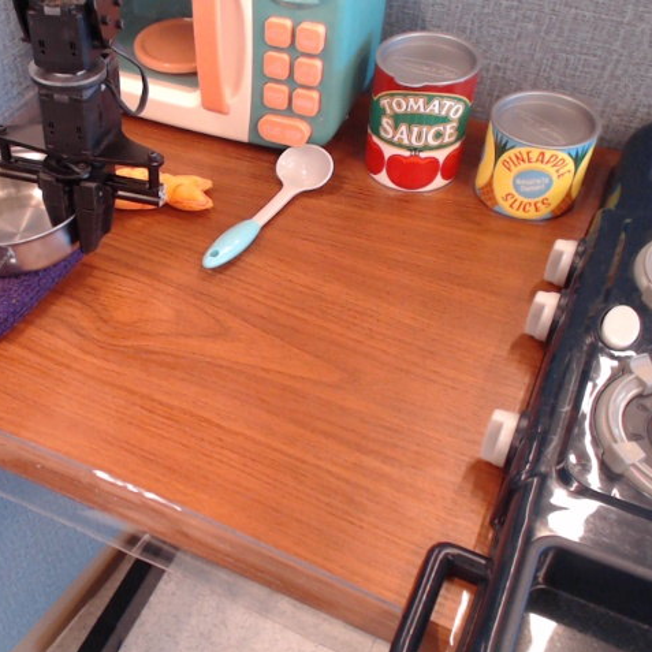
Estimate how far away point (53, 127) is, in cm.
45.2
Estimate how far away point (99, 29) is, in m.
0.421
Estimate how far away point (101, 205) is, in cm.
47.1
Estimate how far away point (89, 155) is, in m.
0.456
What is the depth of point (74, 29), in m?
0.415
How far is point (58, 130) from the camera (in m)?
0.452
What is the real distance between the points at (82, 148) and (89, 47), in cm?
5.4
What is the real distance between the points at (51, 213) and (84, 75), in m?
0.091
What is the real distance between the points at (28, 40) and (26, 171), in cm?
7.8
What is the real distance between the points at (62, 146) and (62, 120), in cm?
1.6
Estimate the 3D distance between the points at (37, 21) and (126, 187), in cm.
9.9
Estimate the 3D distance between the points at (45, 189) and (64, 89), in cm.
6.3
